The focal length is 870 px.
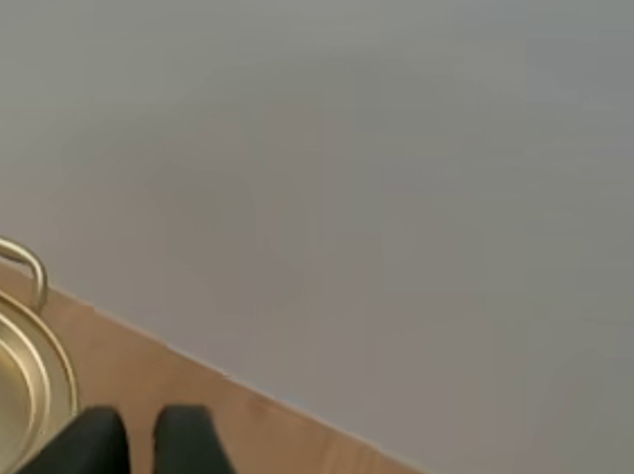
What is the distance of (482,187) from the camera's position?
44.6 cm

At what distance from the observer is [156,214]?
20.15 inches

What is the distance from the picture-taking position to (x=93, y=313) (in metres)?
0.55

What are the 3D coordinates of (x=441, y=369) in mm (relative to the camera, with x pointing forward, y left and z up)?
(493, -68, -73)

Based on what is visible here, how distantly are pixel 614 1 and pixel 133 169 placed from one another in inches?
10.71

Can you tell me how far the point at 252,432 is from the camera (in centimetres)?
50.4

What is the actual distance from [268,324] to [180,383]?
0.209 ft

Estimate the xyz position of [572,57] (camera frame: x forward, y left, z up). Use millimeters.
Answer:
(410, -117, 83)

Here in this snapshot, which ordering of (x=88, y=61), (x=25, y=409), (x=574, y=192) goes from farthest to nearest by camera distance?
(x=88, y=61)
(x=574, y=192)
(x=25, y=409)

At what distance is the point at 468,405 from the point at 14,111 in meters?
0.32

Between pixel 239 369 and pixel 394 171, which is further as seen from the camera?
pixel 239 369

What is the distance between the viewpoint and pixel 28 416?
36.4 cm

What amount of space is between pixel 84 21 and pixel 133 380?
0.688ft

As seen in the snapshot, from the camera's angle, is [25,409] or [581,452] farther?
[581,452]

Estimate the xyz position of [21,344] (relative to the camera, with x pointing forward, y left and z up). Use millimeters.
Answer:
(394, 136, -50)

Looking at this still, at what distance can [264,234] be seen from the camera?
0.49m

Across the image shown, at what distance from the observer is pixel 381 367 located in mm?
504

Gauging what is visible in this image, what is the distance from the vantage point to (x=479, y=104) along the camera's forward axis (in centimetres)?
43.1

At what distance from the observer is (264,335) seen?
52.1cm

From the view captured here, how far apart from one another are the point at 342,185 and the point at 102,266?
17.0 centimetres

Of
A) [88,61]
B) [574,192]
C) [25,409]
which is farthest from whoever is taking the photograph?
[88,61]

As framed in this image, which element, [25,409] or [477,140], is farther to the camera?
[477,140]

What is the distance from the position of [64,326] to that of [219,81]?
0.603 feet
